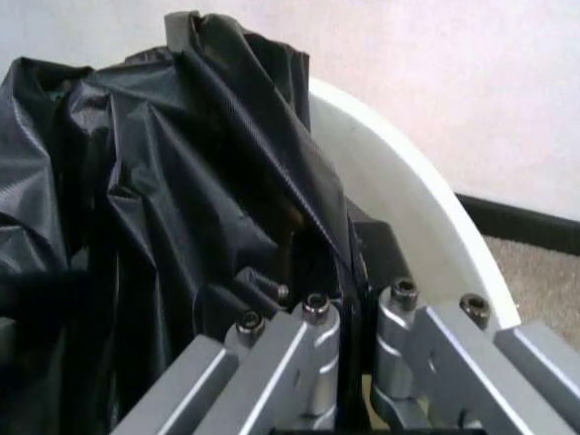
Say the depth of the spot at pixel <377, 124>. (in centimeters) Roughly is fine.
Approximately 20 centimeters.
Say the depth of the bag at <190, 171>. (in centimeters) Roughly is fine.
Approximately 13 centimeters.
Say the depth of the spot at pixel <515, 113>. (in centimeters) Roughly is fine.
Approximately 38 centimeters.
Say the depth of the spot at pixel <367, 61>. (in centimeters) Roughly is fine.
Approximately 37 centimeters.
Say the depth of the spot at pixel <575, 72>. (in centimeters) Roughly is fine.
Approximately 34 centimeters.
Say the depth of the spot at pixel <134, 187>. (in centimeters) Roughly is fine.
Approximately 13 centimeters.
